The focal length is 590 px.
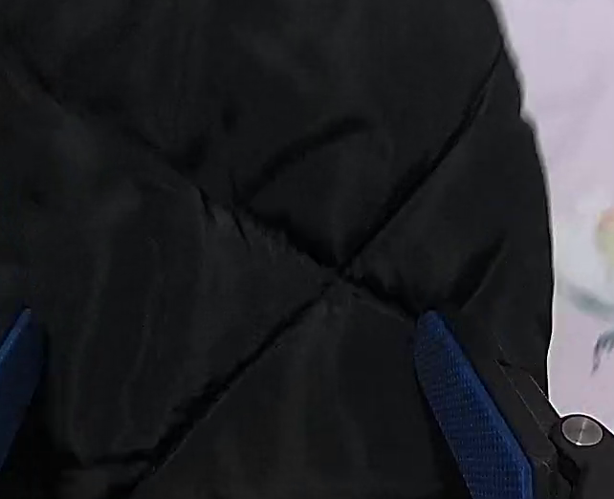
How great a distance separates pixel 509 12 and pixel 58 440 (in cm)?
30.9

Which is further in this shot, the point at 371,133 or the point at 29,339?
the point at 371,133

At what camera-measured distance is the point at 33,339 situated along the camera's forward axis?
10.1 cm

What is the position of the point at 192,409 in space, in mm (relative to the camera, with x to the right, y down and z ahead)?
(-21, 31, 110)

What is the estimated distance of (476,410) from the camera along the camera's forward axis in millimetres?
90

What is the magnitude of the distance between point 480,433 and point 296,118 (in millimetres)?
76

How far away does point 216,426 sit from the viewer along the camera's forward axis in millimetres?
111

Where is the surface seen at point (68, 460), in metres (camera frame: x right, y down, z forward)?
(-0.045, 0.043, 0.103)

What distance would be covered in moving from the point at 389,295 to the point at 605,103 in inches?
8.63

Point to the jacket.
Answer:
[37,141]

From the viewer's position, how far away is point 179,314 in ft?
0.38

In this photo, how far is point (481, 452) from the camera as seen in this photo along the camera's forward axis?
0.287ft

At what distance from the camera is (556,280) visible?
0.23m

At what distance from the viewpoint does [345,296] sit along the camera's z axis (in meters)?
0.12

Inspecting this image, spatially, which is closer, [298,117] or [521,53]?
[298,117]

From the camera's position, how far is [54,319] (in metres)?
0.11

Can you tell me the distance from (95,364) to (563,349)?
0.18 meters

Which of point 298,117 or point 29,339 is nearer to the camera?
point 29,339
